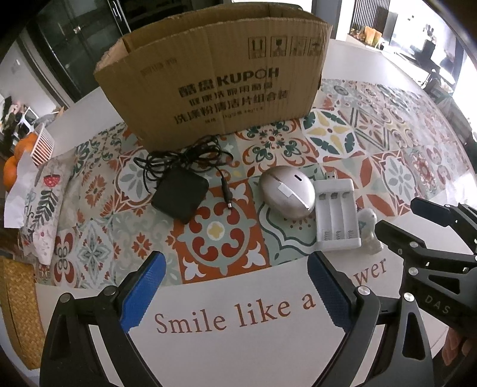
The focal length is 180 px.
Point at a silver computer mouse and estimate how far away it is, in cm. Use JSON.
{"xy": [289, 192], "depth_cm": 16.7}
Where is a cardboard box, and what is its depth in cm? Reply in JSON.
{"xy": [224, 69], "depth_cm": 13.6}
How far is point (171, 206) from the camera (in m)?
0.177
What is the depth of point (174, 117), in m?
0.175
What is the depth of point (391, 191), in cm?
18.6
